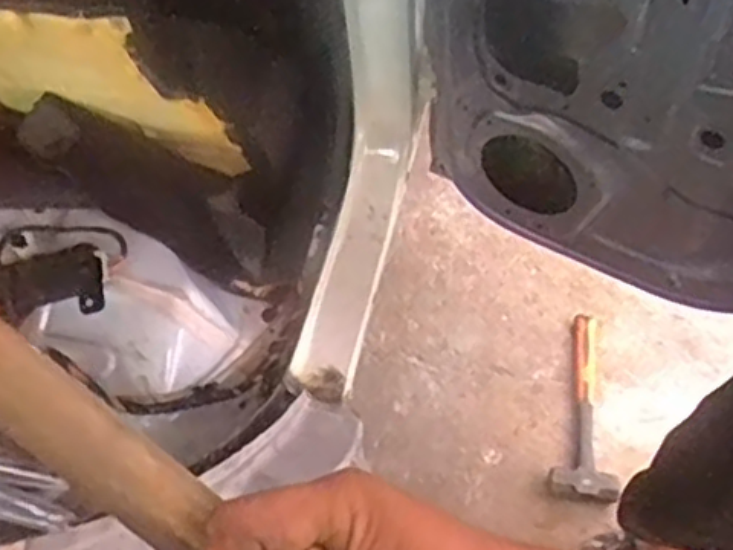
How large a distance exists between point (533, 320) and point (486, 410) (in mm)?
214

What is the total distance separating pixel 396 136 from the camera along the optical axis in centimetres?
138.0

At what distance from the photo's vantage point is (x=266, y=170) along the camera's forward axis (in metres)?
1.280

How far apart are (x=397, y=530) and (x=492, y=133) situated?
0.932m

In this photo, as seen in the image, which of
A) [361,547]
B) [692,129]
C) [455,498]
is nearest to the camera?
[361,547]

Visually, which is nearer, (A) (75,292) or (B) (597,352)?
(A) (75,292)

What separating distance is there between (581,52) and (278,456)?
0.581 m

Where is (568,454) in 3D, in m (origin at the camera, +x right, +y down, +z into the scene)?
(0.369, 0.327, 1.571)

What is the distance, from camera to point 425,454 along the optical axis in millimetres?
1591

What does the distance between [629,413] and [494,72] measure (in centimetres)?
79.2

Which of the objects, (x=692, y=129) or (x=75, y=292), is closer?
(x=692, y=129)

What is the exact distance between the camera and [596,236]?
4.009 ft

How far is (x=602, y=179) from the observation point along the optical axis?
1.140 m

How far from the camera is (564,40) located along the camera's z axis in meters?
1.006

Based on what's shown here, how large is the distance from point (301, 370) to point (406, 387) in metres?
0.454

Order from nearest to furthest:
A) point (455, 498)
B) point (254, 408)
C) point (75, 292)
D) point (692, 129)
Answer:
point (692, 129) → point (75, 292) → point (254, 408) → point (455, 498)

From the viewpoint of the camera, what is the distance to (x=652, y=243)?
118.4 centimetres

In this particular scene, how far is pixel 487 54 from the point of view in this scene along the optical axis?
42.28 inches

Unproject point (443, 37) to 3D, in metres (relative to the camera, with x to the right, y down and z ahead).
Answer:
(0.099, -0.306, 1.117)

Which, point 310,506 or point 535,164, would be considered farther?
point 535,164

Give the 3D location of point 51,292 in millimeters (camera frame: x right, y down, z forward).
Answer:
(-395, 22, 1112)

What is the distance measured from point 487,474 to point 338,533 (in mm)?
1292

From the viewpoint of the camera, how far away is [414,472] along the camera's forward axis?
62.19 inches
